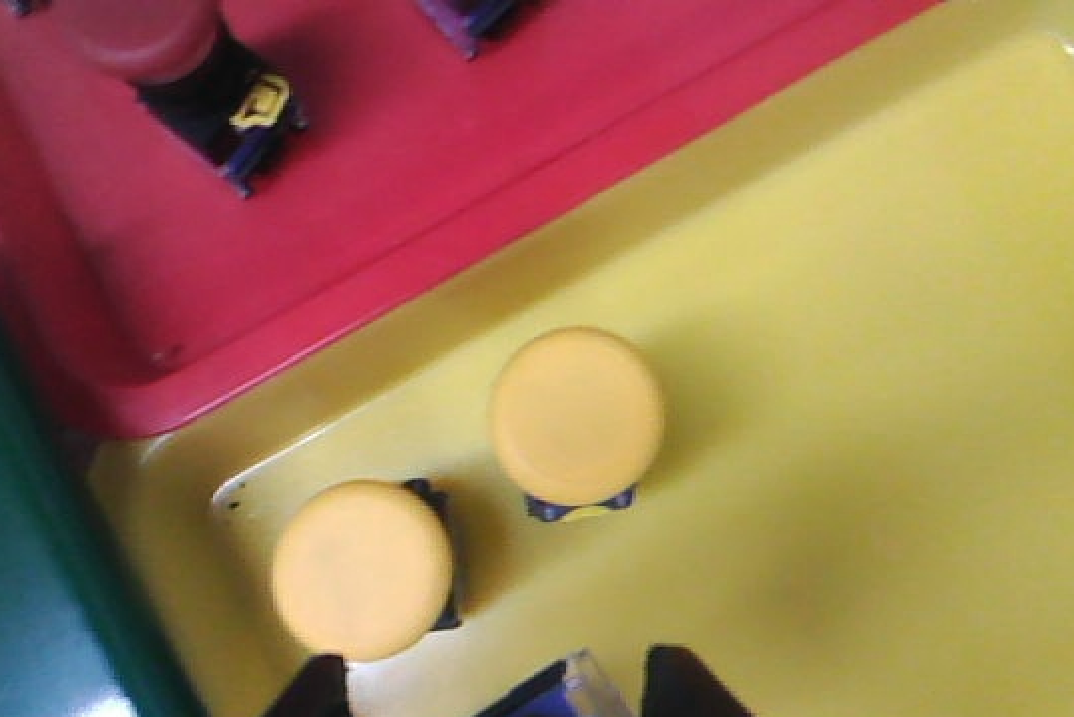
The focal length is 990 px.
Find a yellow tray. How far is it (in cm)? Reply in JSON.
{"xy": [878, 286], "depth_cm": 28.4}
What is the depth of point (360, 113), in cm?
29.5
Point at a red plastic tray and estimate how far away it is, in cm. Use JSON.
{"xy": [155, 292], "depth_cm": 29.2}
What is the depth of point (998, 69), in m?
0.289
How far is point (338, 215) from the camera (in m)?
0.293
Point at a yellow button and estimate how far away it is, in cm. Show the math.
Location: (575, 416)
Edges: (577, 328), (577, 505)
Span in pixels = 505 - 328 = 177 px
Real span ≈ 3.8 cm
Distance from the camera = focal length * real span / span in pixels = 990 * 3.8 / 177 = 21.3 cm
